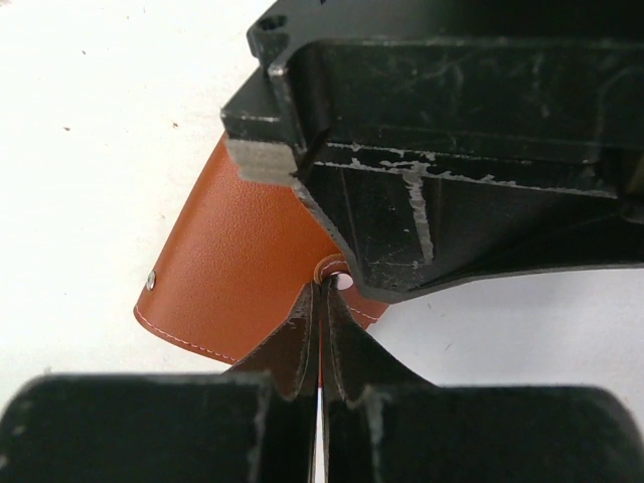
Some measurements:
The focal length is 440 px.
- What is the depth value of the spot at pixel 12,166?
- ~138 millimeters
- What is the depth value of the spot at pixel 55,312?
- ~163 millimeters
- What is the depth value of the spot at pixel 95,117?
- ~135 millimeters
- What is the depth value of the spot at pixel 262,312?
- ~152 millimeters
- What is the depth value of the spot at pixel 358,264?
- ~121 millimeters
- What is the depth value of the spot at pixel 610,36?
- ~35 millimeters
